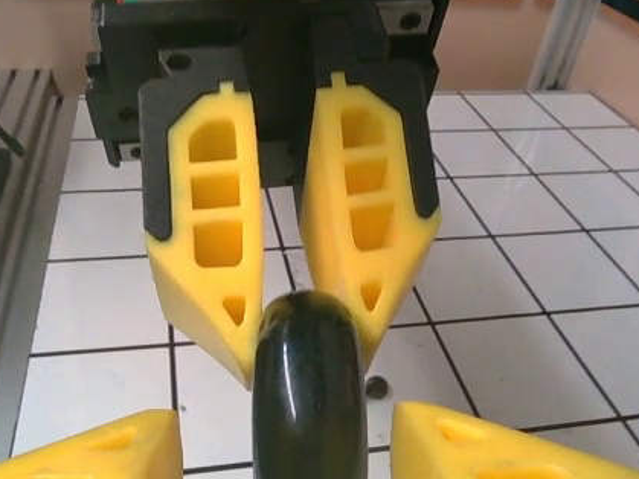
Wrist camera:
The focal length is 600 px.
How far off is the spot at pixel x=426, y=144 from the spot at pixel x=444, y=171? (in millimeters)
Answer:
536 millimeters
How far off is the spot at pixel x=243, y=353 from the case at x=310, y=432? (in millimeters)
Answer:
32 millimeters
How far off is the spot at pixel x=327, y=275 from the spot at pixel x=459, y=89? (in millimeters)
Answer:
837 millimeters
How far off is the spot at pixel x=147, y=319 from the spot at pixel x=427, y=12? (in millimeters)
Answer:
345 millimeters
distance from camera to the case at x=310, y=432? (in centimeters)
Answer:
9.4 centimeters
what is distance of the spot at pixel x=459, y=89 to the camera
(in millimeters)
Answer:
916 millimeters
